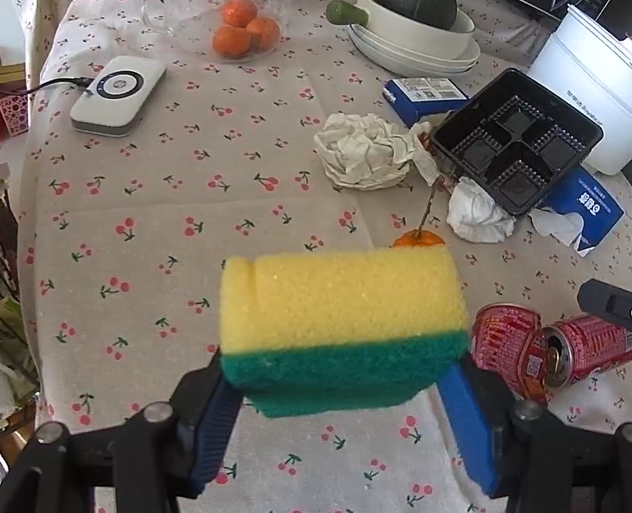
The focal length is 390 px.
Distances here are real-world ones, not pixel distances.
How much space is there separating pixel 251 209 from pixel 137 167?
0.299 ft

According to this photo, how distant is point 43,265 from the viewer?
19.9 cm

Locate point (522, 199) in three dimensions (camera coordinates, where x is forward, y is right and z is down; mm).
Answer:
(278, 165, -45)

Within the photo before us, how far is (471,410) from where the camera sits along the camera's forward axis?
0.079 m

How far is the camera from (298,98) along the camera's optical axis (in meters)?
0.342

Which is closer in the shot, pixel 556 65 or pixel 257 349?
pixel 257 349

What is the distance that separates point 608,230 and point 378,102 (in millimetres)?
271

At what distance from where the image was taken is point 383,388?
103 millimetres

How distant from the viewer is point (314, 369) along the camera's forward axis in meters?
0.088

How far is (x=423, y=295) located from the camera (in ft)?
0.302

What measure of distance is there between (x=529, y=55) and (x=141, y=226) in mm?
704

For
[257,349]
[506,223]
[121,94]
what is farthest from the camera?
[506,223]

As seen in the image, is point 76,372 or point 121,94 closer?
point 76,372

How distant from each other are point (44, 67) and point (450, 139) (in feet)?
1.363

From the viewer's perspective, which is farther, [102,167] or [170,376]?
[102,167]

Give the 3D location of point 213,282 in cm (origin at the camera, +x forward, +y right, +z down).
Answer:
(23.0, -6.2, 1.6)

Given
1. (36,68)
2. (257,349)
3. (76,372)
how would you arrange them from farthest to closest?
1. (36,68)
2. (76,372)
3. (257,349)

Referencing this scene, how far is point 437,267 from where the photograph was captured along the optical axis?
96 millimetres

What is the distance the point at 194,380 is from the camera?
0.092 meters

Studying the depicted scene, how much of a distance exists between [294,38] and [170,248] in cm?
30.7

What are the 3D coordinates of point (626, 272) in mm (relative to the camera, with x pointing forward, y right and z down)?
(347, 361, 23)

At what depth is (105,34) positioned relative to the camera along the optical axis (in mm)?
313

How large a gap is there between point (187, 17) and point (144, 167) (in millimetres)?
178
